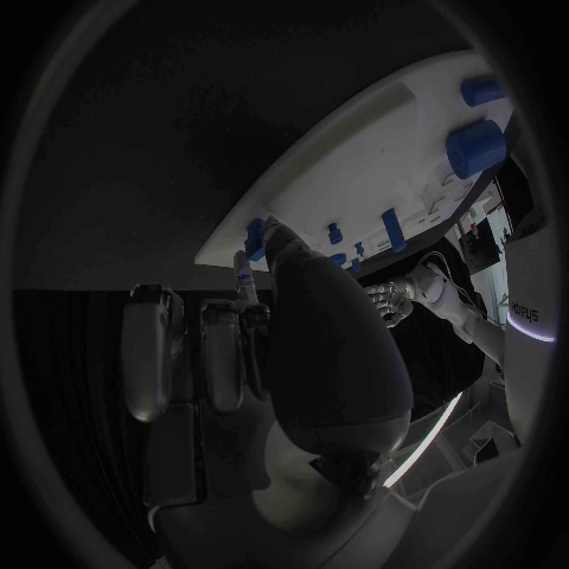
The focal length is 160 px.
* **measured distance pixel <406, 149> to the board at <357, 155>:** 4.2 cm
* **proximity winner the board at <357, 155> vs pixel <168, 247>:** the board at <357, 155>
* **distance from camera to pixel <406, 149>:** 7.7 cm
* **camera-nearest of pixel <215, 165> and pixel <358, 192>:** pixel <215, 165>
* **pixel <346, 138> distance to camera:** 7.5 cm
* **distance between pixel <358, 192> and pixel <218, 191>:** 11.4 cm
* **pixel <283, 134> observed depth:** 8.6 cm
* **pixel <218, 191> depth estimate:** 11.2 cm
